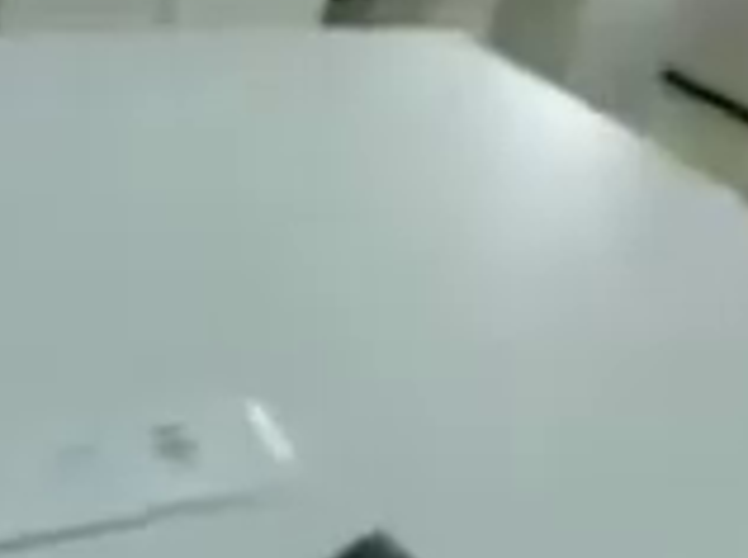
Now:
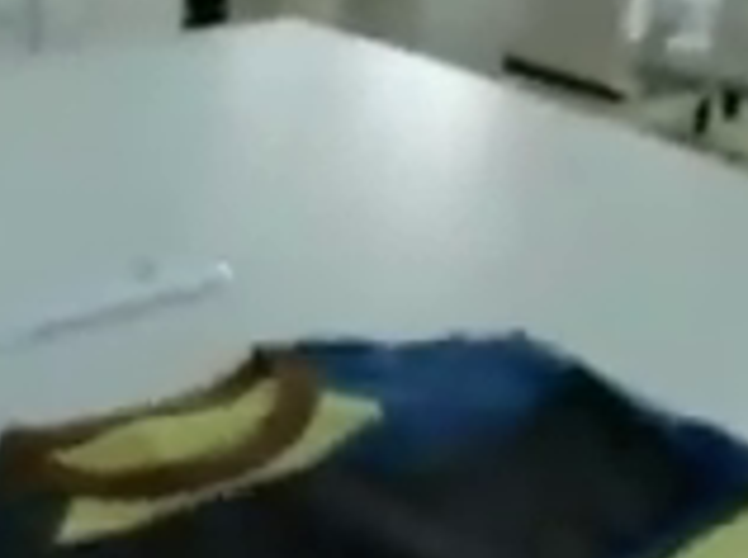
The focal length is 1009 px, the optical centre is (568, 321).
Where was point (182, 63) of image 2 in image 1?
[298, 74]
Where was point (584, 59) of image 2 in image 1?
[744, 84]
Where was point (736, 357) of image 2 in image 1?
out of view
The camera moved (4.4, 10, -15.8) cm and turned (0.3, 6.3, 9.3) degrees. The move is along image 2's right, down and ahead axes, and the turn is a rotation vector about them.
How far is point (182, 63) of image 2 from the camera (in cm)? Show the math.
In image 1: (298, 74)
Lens distortion: too large to triangulate
Depth by eye ≈ 92.5 cm
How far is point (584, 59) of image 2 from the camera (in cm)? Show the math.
In image 1: (744, 84)
Lens distortion: too large to triangulate
Depth by eye ≈ 353.5 cm
